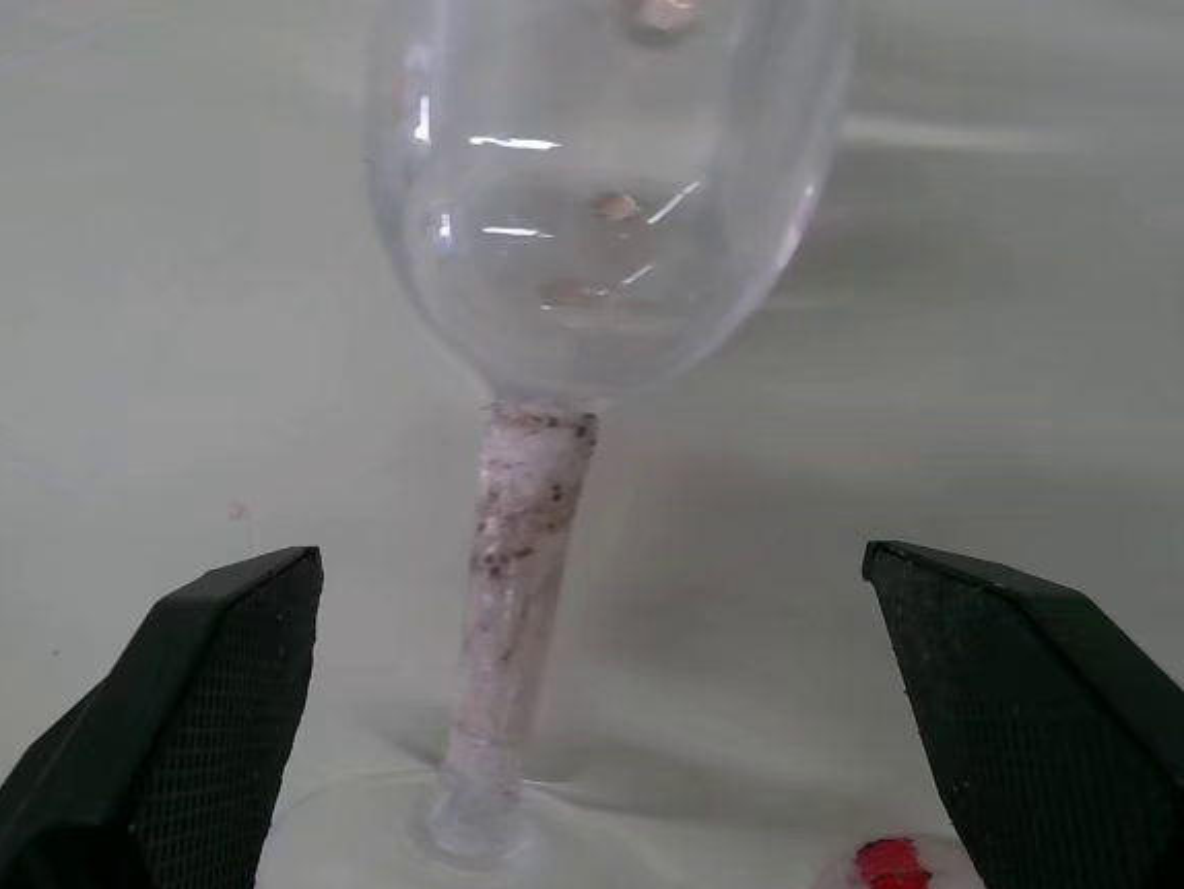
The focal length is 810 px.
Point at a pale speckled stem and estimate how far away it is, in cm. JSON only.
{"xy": [539, 444], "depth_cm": 12.1}
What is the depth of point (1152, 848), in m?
0.061
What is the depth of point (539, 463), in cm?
12.2
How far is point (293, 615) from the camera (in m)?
0.093
